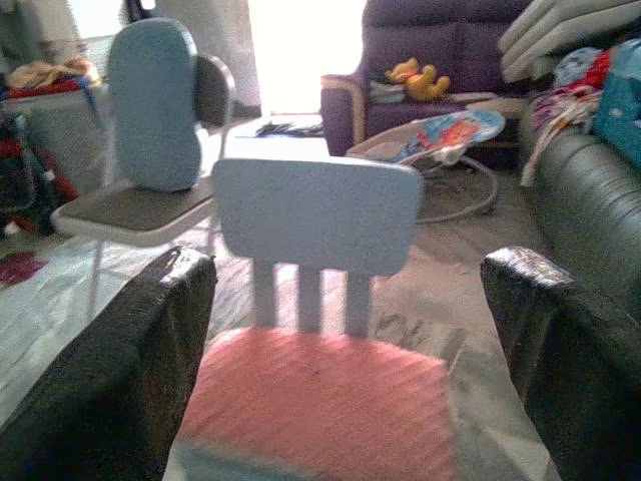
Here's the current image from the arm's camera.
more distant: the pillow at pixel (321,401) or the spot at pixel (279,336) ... The spot at pixel (279,336)
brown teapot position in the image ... No brown teapot in view
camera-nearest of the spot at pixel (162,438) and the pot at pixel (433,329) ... No pot in view
